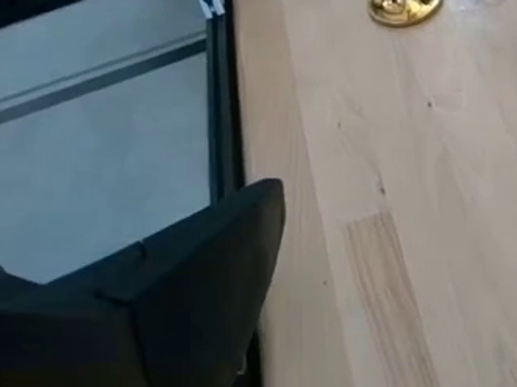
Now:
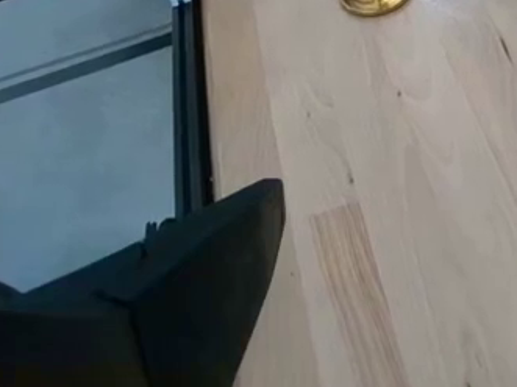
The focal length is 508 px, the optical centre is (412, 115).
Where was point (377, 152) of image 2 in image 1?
[408, 162]
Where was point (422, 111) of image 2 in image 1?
[452, 121]
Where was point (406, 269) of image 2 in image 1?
[438, 279]
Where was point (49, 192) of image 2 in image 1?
[84, 197]
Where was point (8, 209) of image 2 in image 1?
[46, 213]
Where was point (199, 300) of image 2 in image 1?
on the gripper
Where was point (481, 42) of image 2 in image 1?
[511, 53]
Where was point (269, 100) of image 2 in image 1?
[301, 110]
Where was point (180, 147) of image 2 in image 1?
[215, 156]
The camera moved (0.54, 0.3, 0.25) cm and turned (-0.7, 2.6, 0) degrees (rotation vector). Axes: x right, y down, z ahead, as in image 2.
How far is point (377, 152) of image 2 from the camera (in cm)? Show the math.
In image 1: (408, 162)
Lens distortion: small
Corrected for the turn = (408, 162) rotated by (0.7, -2.6, 0) degrees = (385, 156)
Parallax in x = 385 − 377 = 8 px, too small to triangulate
Depth ≈ 35.0 cm
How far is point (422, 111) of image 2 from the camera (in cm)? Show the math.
In image 1: (452, 121)
Lens distortion: small
Corrected for the turn = (452, 121) rotated by (0.7, -2.6, 0) degrees = (429, 115)
Parallax in x = 429 − 422 = 7 px, too small to triangulate
Depth ≈ 36.3 cm
